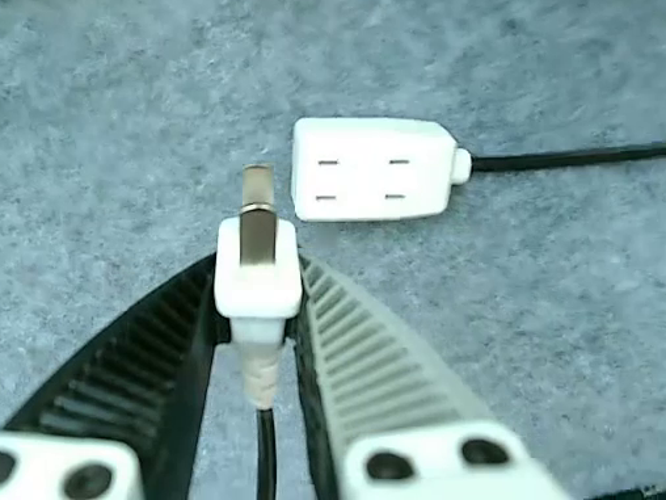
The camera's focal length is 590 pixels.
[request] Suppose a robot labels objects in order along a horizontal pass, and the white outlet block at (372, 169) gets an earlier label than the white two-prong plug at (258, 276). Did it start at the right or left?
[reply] right
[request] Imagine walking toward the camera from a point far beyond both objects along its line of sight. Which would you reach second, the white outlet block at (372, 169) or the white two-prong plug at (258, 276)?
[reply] the white two-prong plug
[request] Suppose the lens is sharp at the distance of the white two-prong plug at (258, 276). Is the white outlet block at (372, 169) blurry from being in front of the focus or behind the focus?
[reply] behind the focus
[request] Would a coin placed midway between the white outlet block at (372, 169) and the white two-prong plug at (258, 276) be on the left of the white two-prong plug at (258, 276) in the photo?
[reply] no
